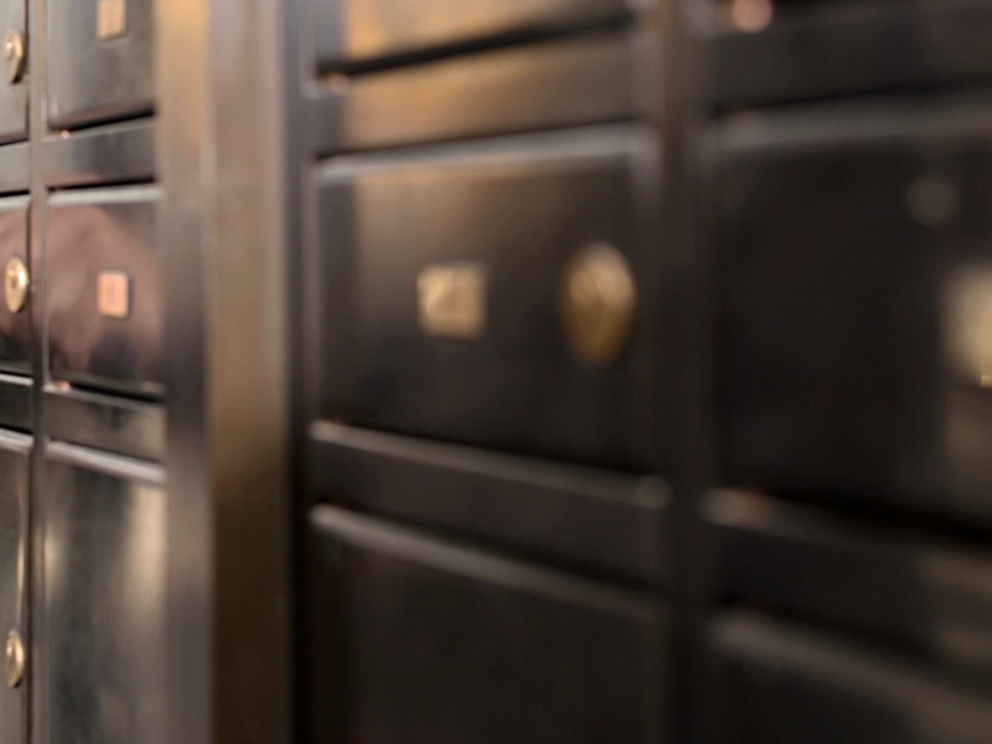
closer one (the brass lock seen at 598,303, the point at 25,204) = the brass lock seen at 598,303
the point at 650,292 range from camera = 44.5 centimeters
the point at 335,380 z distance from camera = 51.4 centimeters
